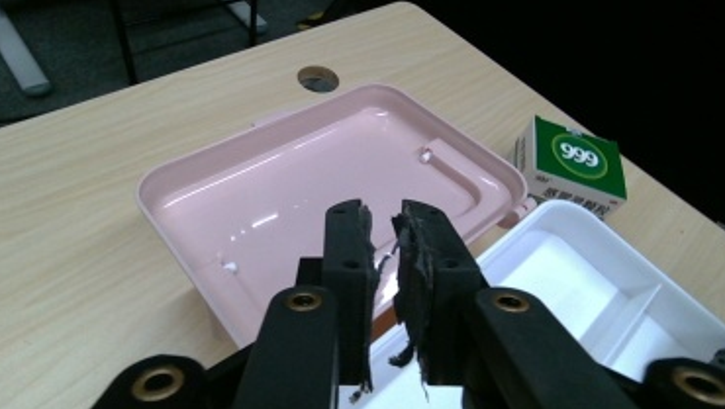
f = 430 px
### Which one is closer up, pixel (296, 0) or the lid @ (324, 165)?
the lid @ (324, 165)

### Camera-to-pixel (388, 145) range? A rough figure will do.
33 cm

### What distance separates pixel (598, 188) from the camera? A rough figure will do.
38 cm

